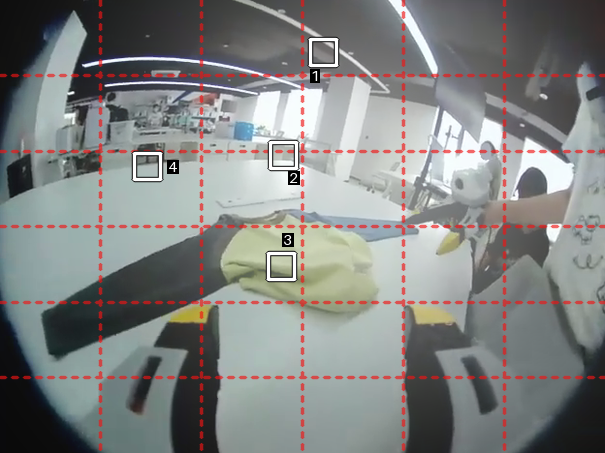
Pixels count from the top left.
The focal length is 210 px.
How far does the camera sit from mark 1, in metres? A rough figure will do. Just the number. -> 3.0
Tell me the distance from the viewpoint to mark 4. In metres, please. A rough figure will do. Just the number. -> 0.7
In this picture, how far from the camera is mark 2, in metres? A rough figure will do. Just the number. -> 3.3
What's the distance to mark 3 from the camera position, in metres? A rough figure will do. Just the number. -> 0.3
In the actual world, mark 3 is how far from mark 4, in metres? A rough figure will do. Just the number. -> 0.9
